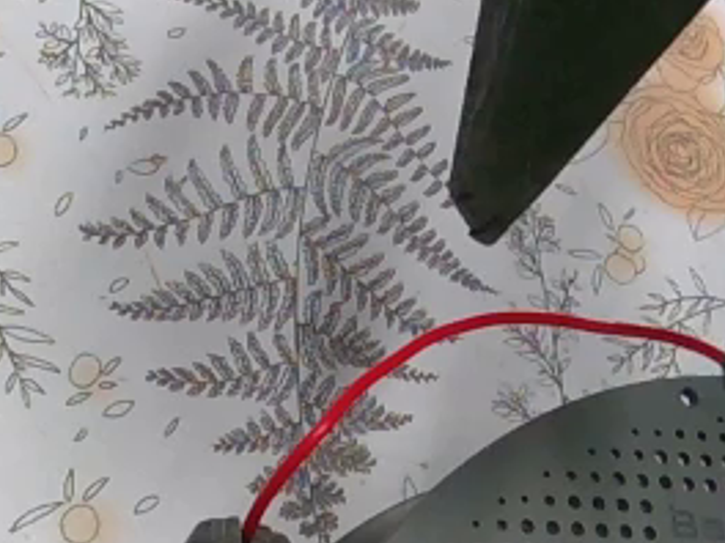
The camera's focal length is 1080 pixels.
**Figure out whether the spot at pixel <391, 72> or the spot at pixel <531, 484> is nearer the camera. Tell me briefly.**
The spot at pixel <531, 484>, I think.

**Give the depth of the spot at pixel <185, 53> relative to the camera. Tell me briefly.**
Maybe 27.3 centimeters.

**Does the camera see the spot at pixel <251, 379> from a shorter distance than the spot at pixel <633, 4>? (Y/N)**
N

